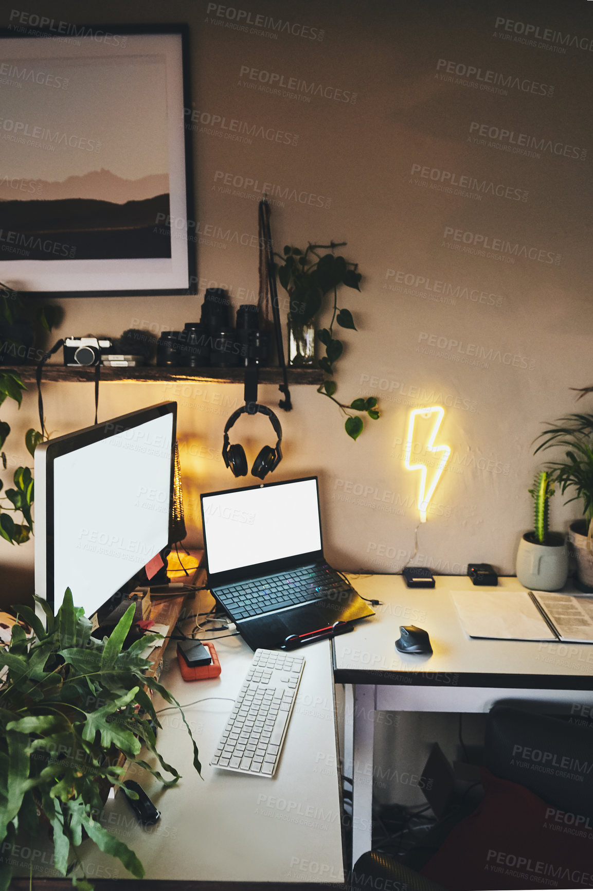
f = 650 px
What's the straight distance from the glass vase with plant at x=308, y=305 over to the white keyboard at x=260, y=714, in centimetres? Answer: approximately 108 cm
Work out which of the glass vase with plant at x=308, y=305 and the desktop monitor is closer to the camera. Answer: the desktop monitor
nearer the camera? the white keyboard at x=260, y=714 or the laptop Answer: the white keyboard
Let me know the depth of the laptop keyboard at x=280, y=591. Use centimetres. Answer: approximately 185 cm
